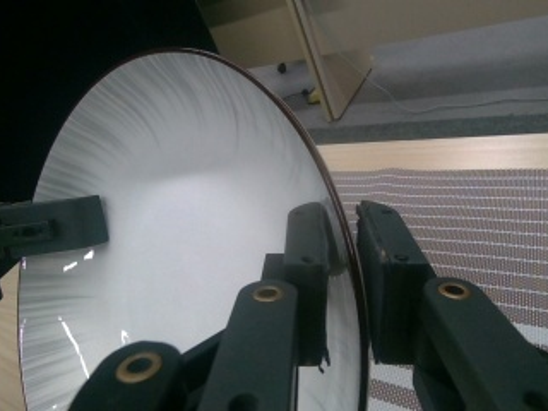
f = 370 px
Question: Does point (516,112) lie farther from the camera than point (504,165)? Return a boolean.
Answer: true

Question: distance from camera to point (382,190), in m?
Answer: 0.360

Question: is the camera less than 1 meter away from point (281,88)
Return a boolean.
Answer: false

